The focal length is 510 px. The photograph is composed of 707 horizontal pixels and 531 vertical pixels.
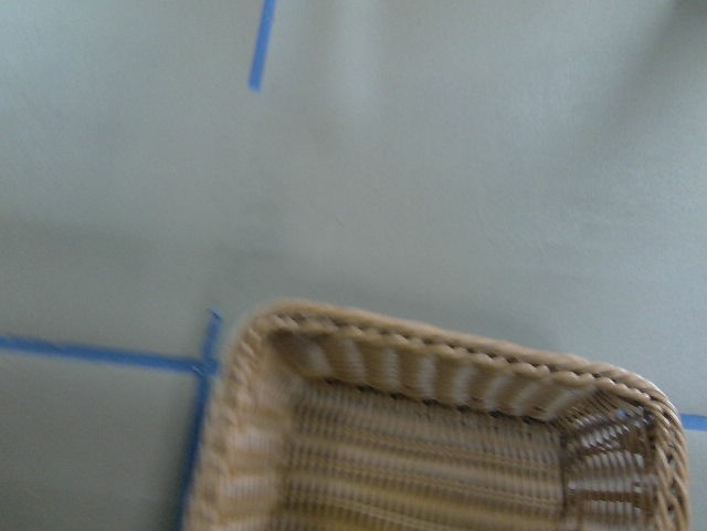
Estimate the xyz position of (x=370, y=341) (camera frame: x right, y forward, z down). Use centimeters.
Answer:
(1.0, 31.3, 4.4)

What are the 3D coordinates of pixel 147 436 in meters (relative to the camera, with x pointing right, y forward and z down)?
(-0.156, 0.387, 0.126)

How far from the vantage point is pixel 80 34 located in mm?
477

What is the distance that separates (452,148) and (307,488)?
0.29 meters

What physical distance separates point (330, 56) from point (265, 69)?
0.06 m

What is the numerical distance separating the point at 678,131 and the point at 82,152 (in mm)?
513

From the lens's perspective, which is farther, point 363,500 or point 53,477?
point 53,477

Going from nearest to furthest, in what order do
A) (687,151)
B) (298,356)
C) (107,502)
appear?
(298,356) → (107,502) → (687,151)

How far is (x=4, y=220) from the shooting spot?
0.43 m

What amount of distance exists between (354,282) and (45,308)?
25.0 centimetres

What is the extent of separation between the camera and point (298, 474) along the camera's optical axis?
0.36 metres

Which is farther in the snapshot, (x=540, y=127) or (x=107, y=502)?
(x=540, y=127)

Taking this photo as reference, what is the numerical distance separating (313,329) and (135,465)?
191 mm

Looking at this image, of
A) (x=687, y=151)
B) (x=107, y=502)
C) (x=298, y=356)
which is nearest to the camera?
(x=298, y=356)

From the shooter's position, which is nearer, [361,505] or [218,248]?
[361,505]

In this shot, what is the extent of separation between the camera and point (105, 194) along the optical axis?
437 millimetres

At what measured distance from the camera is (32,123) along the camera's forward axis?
45.6 cm

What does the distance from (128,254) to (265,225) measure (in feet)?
0.38

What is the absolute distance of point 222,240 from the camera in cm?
42.4

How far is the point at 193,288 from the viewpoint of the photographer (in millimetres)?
414

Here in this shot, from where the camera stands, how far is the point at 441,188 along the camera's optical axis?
0.43 metres

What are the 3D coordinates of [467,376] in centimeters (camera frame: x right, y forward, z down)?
(7.4, 33.3, 7.0)

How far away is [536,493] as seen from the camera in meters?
0.36
